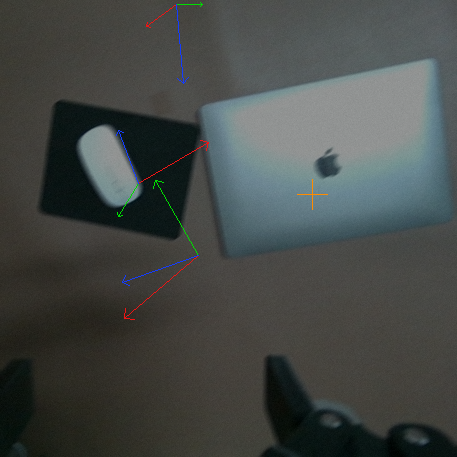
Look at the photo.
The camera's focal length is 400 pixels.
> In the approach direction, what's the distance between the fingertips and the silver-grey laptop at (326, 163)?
Approx. 0.363 m.
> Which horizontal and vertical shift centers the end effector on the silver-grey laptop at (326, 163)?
Right by 0.206 m and up by 0.101 m.
